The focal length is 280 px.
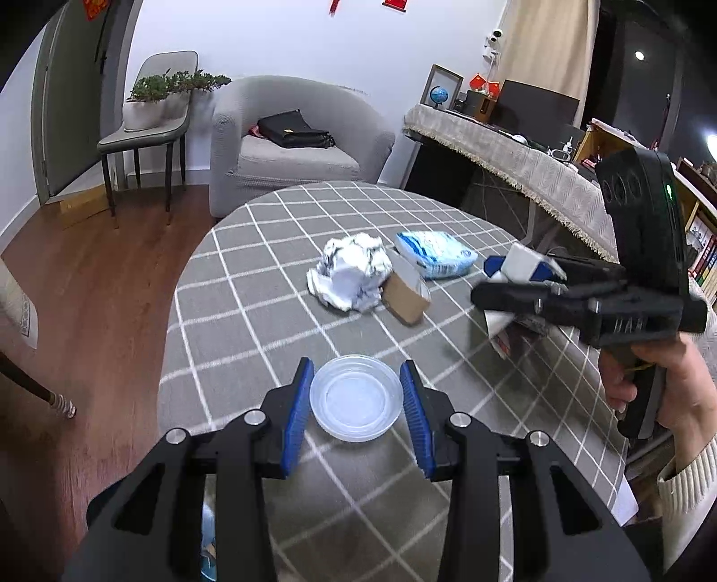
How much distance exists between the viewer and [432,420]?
7.9 cm

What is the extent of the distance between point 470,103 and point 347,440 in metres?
1.92

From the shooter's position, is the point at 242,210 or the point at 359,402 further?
the point at 242,210

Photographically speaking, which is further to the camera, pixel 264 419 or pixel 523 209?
pixel 523 209

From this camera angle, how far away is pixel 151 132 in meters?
0.74

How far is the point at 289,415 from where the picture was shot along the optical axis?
82 millimetres

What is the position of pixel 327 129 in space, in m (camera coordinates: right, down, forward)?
(-0.140, -0.822, 1.170)

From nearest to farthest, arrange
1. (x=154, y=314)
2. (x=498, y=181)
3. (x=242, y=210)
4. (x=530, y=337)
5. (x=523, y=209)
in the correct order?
(x=530, y=337) → (x=242, y=210) → (x=154, y=314) → (x=523, y=209) → (x=498, y=181)

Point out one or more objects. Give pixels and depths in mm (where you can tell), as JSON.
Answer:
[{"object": "crumpled white paper ball", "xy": [350, 273], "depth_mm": 172}, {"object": "clear round plastic lid", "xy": [356, 398]}]

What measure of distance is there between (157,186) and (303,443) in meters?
1.77

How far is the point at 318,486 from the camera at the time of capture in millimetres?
102

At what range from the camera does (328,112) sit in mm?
1152

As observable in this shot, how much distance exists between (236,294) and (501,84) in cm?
200.9

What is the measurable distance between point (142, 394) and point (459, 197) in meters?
1.91

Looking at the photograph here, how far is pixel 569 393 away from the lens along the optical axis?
7.14 inches

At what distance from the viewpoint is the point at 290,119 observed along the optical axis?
3.616 feet

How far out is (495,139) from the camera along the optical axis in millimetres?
928

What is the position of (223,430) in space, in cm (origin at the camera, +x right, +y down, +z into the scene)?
(-3.9, 4.0, 6.8)
